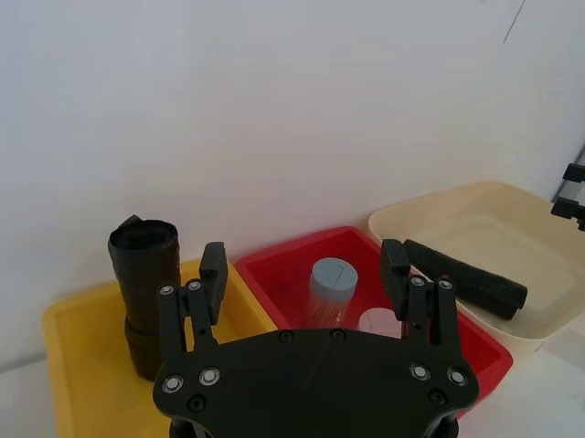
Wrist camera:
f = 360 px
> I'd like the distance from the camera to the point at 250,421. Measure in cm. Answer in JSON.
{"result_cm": 9.4}
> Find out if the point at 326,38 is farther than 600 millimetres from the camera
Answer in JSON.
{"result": false}
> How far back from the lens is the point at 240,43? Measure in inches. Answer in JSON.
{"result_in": 11.8}
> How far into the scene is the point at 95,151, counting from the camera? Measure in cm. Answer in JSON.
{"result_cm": 28.7}
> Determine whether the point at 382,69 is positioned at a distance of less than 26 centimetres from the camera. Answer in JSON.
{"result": false}
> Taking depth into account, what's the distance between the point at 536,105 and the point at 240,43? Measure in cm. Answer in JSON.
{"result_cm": 56.6}
